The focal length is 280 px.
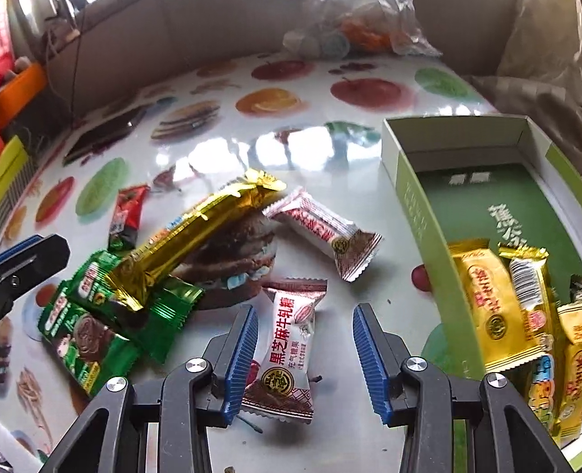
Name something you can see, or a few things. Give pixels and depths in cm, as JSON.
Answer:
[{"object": "green box", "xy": [412, 204], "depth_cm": 14.9}, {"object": "gold bar", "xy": [196, 235], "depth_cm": 16.4}, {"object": "white-brown sesame candy packet", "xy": [286, 352], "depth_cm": 11.6}]

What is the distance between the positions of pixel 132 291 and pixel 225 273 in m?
0.059

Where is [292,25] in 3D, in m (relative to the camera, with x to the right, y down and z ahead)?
(-0.003, -0.388, 0.403)

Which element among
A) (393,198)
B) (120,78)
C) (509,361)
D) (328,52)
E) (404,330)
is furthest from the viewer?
(120,78)

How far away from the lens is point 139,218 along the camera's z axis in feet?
0.674

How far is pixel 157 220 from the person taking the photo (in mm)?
208

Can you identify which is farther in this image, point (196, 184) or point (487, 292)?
point (196, 184)

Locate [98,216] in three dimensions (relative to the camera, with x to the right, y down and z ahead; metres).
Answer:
(-0.194, -0.020, 0.231)

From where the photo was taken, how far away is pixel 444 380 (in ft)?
0.213

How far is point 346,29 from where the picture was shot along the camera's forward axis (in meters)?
0.320

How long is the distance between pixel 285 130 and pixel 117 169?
0.202m

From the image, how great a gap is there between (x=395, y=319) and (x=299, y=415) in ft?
0.227

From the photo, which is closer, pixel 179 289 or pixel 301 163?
pixel 179 289

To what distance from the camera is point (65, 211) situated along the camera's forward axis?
9.99 inches

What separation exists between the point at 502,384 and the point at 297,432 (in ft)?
0.311

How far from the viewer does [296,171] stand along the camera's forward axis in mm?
212

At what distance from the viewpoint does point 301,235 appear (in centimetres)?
17.5

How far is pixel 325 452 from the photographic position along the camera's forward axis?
0.101m
